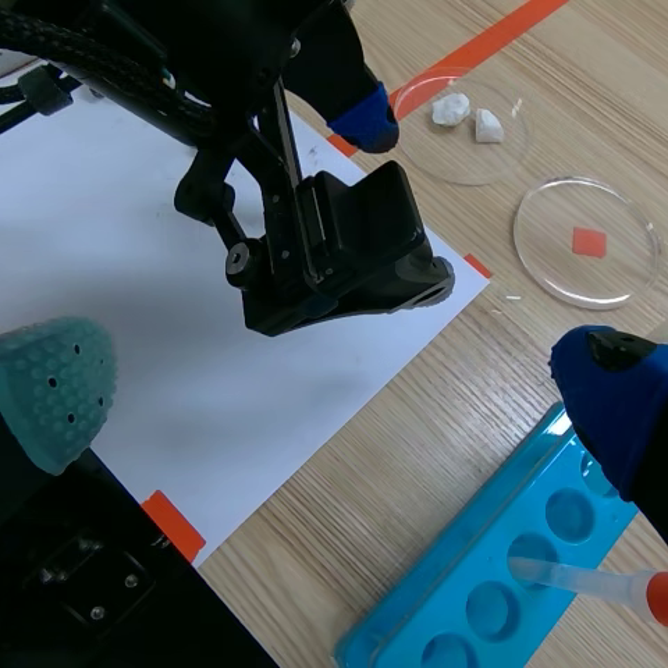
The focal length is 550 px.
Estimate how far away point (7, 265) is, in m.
0.285
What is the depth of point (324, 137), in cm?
34.4
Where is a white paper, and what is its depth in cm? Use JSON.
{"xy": [59, 221], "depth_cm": 29.8}
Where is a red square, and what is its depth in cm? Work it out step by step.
Position in the image: (590, 242)
Endpoints: (572, 240), (606, 245)
Span in the image = sqrt((606 - 572)^2 + (245 - 240)^2) = 34 px
True span: about 2.2 cm
Distance from the camera = focal length * true span / span in the image = 550 * 2.2 / 34 = 35.6 cm
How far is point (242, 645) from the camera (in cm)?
23.3
